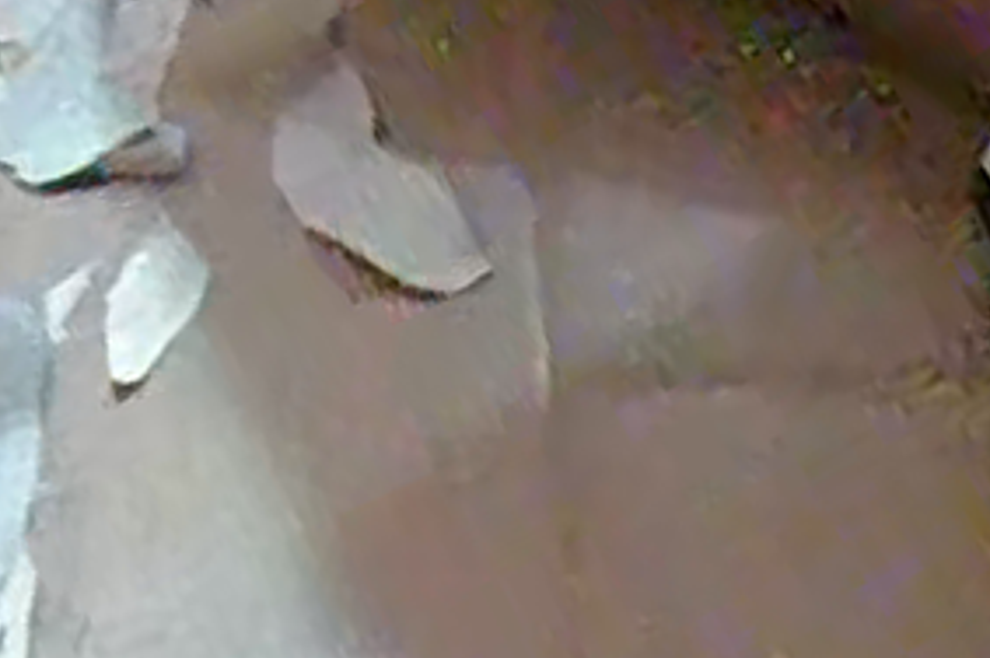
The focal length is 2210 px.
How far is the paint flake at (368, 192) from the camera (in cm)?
47.7
